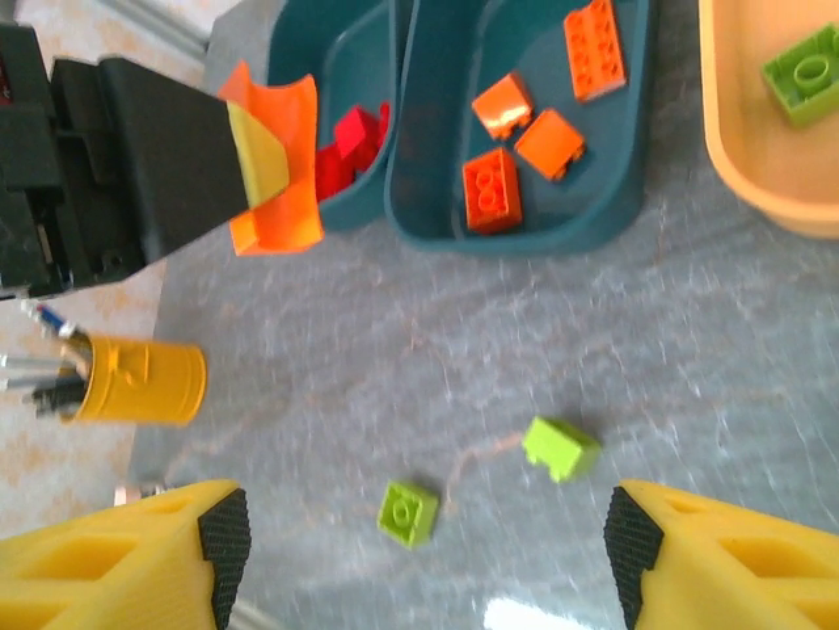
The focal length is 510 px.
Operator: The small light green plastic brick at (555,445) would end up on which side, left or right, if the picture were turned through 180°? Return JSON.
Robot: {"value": "left"}
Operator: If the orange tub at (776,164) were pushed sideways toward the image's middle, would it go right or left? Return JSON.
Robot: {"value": "left"}
